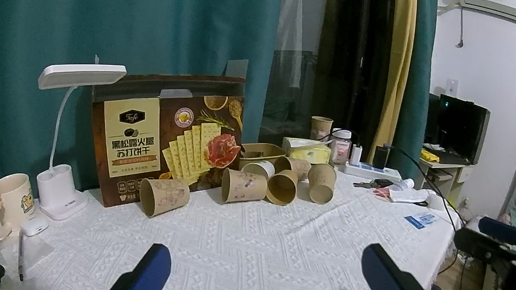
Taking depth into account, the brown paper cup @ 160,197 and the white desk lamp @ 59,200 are twenty-four centimetres apart.
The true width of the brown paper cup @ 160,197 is six centimetres.
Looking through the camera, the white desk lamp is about thirty-eight centimetres away.
